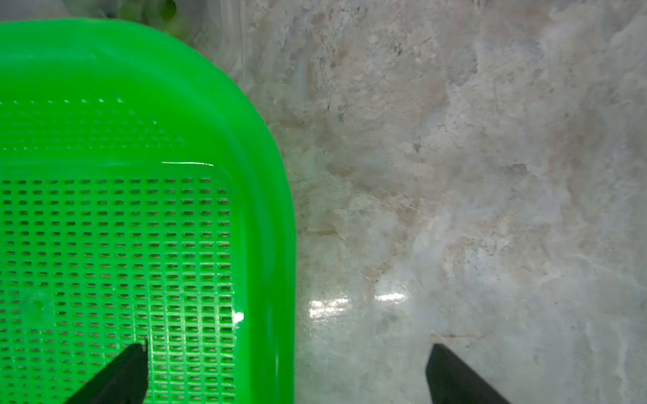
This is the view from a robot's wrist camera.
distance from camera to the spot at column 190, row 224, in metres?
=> Approximately 0.189 m
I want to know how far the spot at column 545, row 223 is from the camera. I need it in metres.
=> Approximately 0.186 m
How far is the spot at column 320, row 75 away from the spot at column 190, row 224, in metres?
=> Approximately 0.123 m
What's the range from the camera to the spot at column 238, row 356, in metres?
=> Approximately 0.195 m
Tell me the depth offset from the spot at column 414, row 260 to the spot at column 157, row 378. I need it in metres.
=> Approximately -0.108 m
